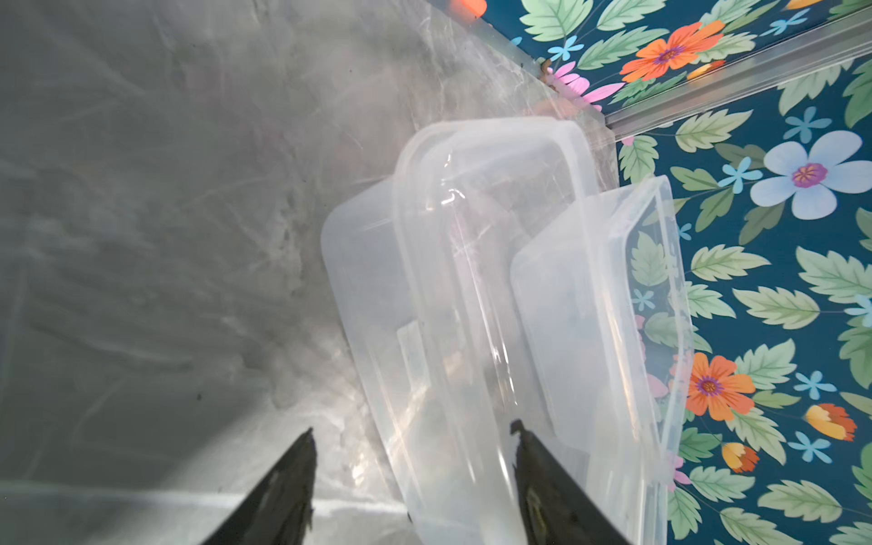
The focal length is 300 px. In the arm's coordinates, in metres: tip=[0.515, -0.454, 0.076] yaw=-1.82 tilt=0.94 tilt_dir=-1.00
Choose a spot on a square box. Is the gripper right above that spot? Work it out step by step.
Square box: pixel (609, 301)
Where the gripper would land: (346, 416)
Gap right in the picture ≈ 0.116 m
Gap up in the picture ≈ 0.047 m
Picture right, in the arm's axes = (cos(yaw), sin(yaw)) = (cos(-1.82), sin(-1.82)) = (-0.247, -0.969)
Picture up, in the arm's axes = (-sin(yaw), cos(yaw)) = (0.969, -0.247)
Move = gap right × picture right + gap up × picture up = 0.116 × (-0.247, -0.969) + 0.047 × (0.969, -0.247) = (0.017, -0.124) m
Goal = tip + move = (0.515, -0.454) + (0.017, -0.124) = (0.532, -0.578) m
Length of the move = √(0.017² + (-0.124)²) = 0.125 m
Lined up (within 0.02 m)? 0.125 ≥ 0.02, so no
